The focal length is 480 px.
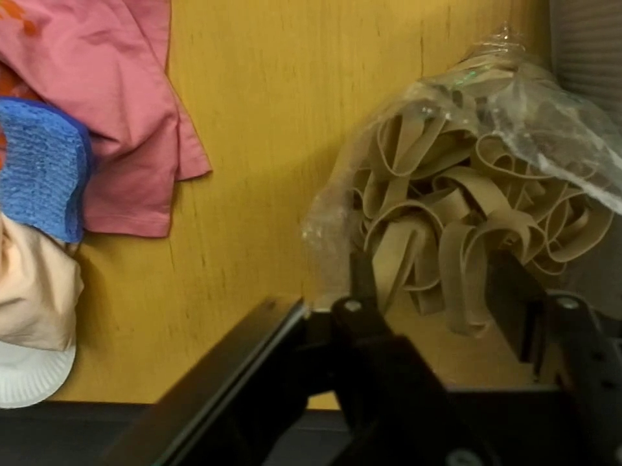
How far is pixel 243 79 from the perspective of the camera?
15.53 inches

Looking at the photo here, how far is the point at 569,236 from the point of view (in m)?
0.235

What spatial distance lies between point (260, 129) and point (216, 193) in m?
0.072

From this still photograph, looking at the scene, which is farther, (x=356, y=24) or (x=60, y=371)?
(x=60, y=371)

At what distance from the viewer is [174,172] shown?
42.0 cm

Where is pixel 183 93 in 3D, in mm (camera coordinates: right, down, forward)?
(-106, -117, 409)

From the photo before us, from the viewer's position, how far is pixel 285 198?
41.9cm

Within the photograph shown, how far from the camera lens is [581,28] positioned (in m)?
0.275

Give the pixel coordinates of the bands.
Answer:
(488,188)

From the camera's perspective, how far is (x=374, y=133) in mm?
231

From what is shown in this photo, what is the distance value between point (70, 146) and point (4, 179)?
81mm

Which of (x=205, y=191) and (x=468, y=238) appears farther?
(x=205, y=191)

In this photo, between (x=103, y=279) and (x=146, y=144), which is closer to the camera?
(x=146, y=144)

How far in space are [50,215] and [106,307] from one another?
5.16 inches

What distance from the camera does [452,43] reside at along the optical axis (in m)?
0.351

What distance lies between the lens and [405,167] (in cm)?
22.2

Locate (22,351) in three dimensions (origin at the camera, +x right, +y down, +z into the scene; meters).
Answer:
(-0.307, 0.127, 0.537)

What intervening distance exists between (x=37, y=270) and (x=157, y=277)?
97 millimetres
